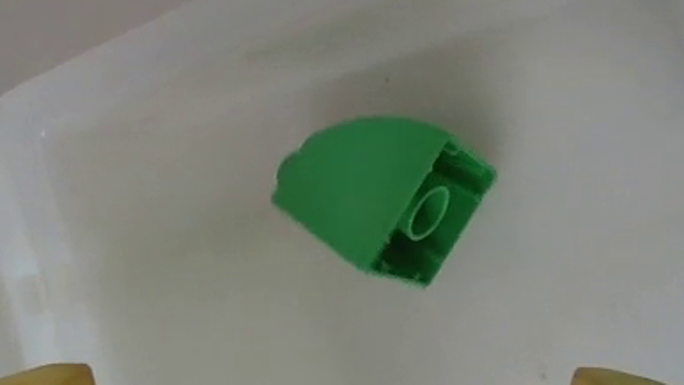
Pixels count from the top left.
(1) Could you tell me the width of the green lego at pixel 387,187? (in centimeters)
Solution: Approx. 4.0 cm.
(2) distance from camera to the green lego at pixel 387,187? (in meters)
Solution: Approx. 0.137 m.
